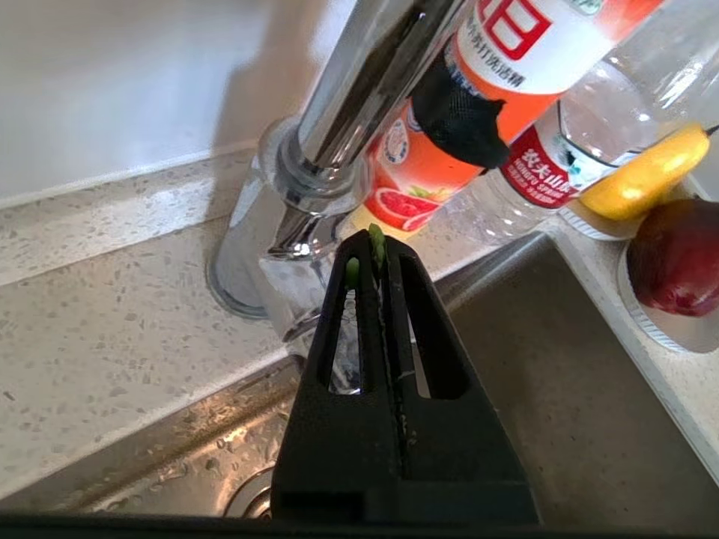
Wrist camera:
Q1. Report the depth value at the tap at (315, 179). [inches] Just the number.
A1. 6.9

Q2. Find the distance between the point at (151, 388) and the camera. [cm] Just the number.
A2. 23.1

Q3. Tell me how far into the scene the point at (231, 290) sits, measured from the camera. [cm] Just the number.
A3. 25.7

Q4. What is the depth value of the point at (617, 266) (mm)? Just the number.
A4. 413

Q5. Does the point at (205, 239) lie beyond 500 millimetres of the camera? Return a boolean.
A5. false

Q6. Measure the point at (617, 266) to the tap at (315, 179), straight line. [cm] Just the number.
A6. 33.3

